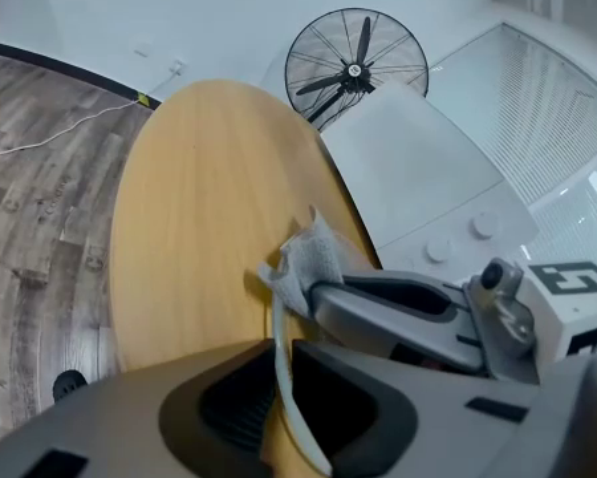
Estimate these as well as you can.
Out of pixel (259, 323) and pixel (171, 254), closest to the camera is pixel (171, 254).
The straight-line distance between pixel (259, 323) and pixel (171, 254) is 6.5 cm.
Pixel (376, 341) is at a depth of 9.7 cm.
The actual distance between pixel (354, 333) and pixel (114, 124) is close to 142.3 cm.
Pixel (260, 230) has a depth from the camera of 15.3 cm.
